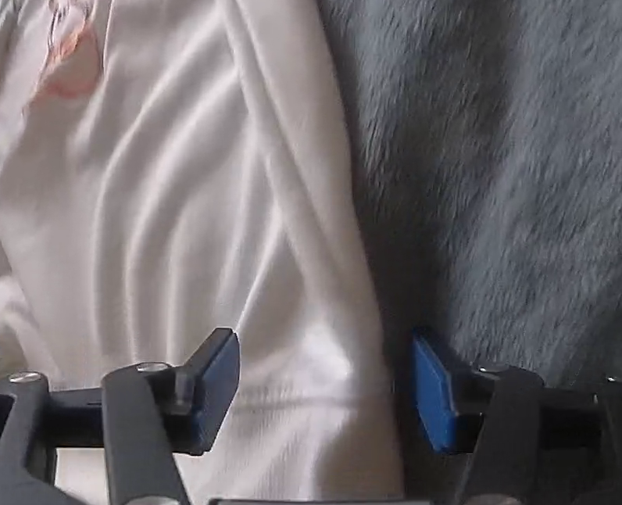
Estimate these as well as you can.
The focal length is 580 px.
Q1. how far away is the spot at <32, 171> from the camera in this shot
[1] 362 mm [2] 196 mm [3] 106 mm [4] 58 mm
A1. 1

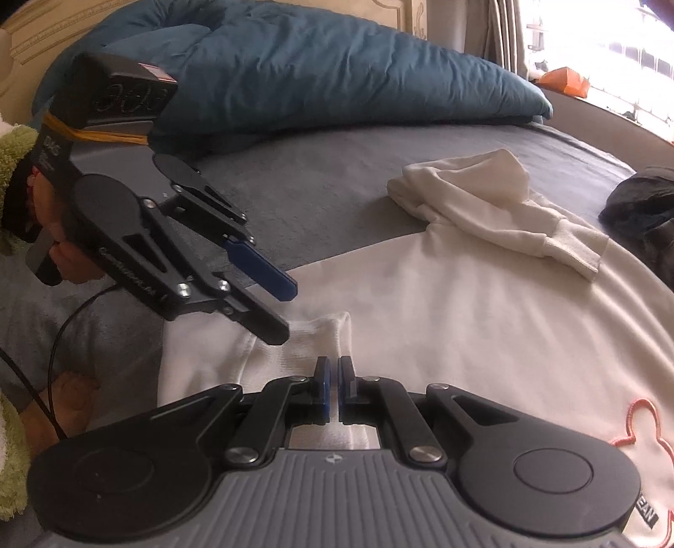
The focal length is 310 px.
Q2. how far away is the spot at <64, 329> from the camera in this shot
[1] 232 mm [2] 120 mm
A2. 1

